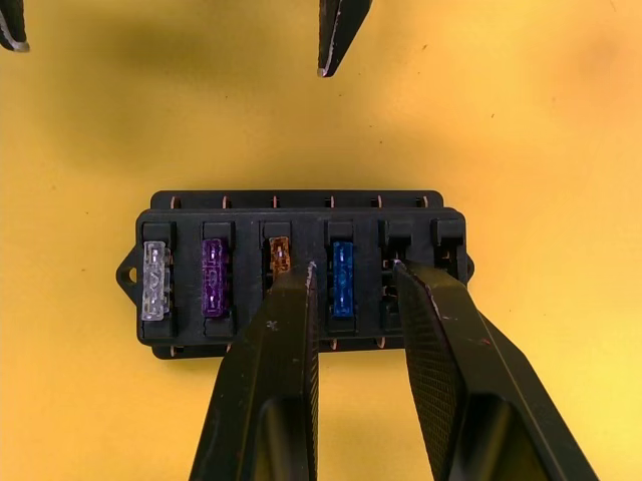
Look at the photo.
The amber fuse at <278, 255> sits 110 millimeters from the camera.
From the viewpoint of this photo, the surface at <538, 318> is 144 millimeters away.
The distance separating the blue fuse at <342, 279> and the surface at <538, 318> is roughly 84 millimeters.
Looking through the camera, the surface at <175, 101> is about 127 millimeters away.
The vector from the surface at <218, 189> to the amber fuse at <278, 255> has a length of 37 millimeters.
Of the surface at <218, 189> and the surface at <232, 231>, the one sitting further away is the surface at <218, 189>.
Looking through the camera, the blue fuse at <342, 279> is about 111 millimeters away.
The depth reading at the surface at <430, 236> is 115 millimeters.
